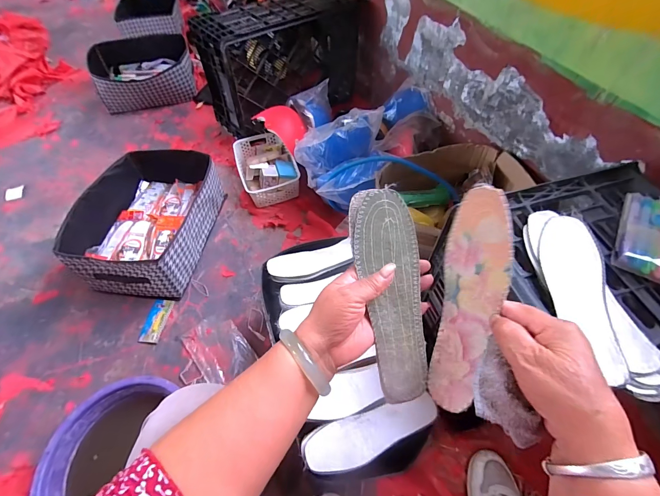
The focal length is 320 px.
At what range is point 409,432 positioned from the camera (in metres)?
0.560

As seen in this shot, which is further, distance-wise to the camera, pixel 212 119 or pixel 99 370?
pixel 212 119

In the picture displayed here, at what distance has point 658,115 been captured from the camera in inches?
22.16

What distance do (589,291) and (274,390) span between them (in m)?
0.388

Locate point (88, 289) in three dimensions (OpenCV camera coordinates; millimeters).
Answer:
(-706, 120, 933)

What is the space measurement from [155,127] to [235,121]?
45.5 centimetres

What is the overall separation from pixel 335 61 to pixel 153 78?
0.825 metres

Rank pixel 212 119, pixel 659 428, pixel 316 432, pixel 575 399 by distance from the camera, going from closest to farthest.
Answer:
1. pixel 575 399
2. pixel 316 432
3. pixel 659 428
4. pixel 212 119

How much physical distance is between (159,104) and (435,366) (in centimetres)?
167.6

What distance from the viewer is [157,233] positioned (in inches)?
37.76

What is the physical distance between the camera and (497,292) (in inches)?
11.93

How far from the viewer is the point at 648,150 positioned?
0.592 m

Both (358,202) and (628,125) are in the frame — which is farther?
(628,125)

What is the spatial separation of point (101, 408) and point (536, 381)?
0.820 metres

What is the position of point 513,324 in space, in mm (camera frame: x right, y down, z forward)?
(156, 65, 278)

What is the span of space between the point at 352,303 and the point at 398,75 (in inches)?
48.07

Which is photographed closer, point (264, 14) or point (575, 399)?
point (575, 399)

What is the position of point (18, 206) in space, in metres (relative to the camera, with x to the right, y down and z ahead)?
(-1.119, -0.151, 1.136)

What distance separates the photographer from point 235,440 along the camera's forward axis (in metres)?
0.265

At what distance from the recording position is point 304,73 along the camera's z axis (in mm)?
1279

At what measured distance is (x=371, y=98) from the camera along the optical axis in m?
1.510

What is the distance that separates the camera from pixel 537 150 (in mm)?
799

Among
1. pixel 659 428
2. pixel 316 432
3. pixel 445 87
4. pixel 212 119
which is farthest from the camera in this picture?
pixel 212 119
